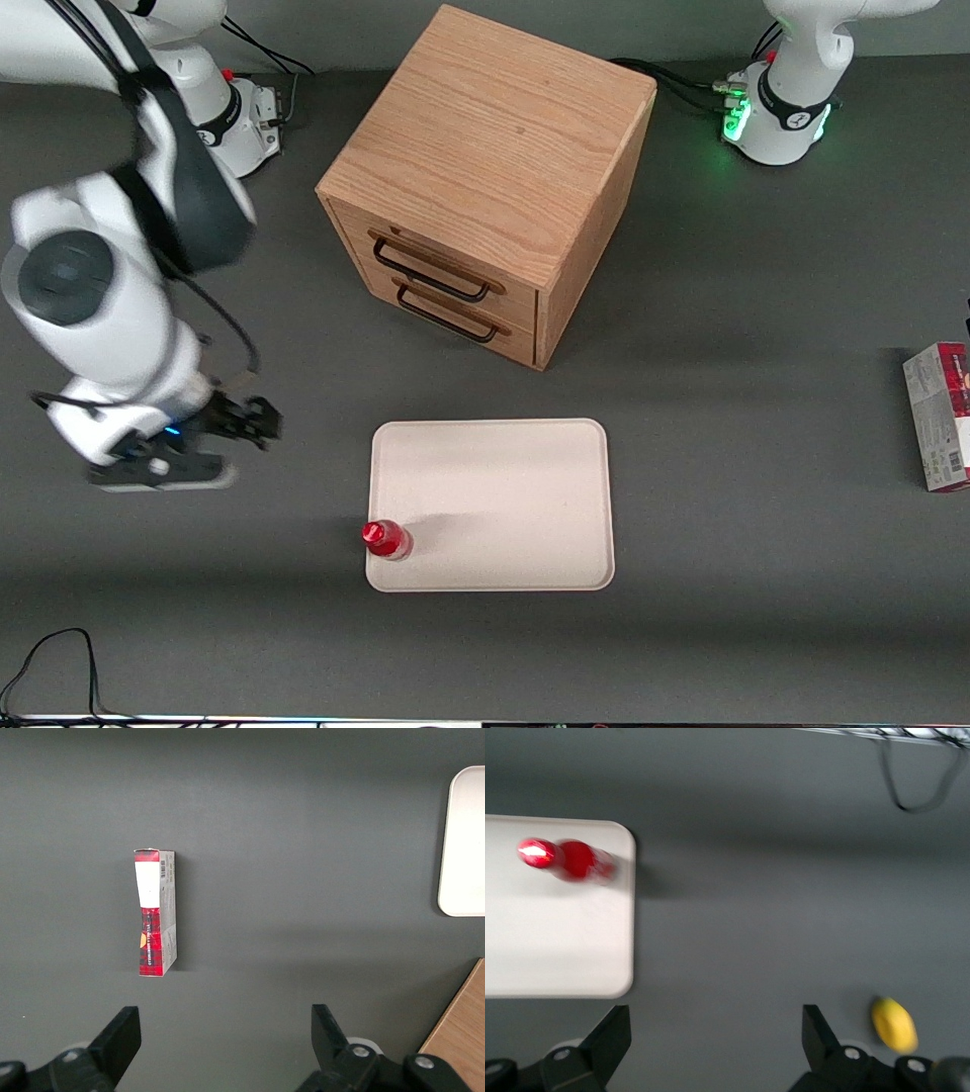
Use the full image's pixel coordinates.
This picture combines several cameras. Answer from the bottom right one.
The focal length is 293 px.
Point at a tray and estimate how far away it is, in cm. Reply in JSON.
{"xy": [553, 948], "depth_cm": 44.9}
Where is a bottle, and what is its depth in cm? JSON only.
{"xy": [567, 858], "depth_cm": 31.0}
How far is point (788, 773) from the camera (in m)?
0.476
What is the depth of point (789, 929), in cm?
48.8
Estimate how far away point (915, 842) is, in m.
0.506
